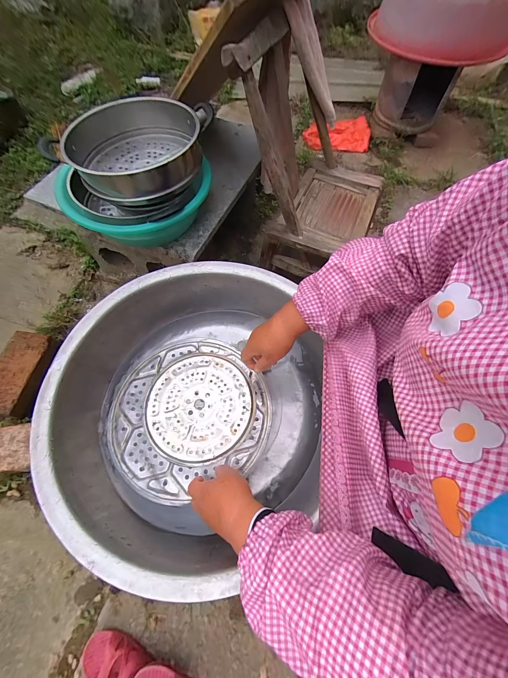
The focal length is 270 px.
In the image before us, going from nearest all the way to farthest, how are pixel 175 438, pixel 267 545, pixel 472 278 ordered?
pixel 472 278, pixel 267 545, pixel 175 438

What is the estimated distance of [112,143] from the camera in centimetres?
69.4

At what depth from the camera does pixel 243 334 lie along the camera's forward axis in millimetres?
655

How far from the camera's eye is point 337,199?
863 millimetres

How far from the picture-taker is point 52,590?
617 mm

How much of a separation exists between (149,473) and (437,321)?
0.524 metres

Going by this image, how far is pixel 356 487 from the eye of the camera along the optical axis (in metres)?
0.381

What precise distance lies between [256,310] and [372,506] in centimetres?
43.9

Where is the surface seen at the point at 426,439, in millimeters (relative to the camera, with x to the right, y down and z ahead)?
(139, 81, 219)

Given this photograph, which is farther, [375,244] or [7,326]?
[7,326]

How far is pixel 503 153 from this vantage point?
1389 mm

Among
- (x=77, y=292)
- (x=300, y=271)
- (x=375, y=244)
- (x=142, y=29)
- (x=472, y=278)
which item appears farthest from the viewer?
(x=142, y=29)

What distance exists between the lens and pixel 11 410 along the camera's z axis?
2.323 ft

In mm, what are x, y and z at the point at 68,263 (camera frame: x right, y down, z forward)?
(-726, -295, 1061)

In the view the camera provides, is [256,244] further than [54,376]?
Yes

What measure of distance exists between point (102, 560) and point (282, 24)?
1020mm

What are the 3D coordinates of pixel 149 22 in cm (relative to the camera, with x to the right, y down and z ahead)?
(-71.8, -217.8, 186.6)

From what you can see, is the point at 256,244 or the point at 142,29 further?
the point at 142,29

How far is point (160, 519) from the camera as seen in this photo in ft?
1.546

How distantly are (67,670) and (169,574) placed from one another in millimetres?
492

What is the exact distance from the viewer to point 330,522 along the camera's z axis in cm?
35.4

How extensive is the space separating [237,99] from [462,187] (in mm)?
1895

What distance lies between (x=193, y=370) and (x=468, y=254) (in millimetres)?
504
